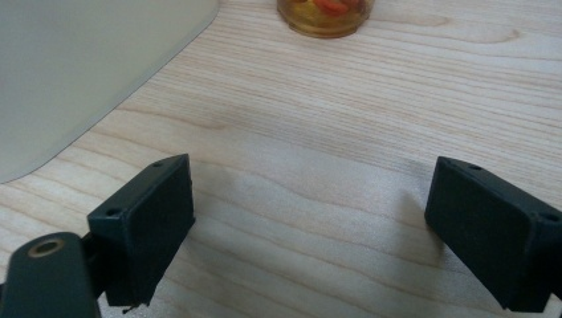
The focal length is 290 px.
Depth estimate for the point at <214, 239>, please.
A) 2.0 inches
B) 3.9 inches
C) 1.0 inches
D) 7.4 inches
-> B
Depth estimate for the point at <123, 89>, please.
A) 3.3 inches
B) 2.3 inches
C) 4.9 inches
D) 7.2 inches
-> C
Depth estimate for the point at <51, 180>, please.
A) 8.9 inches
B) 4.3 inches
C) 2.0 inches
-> B
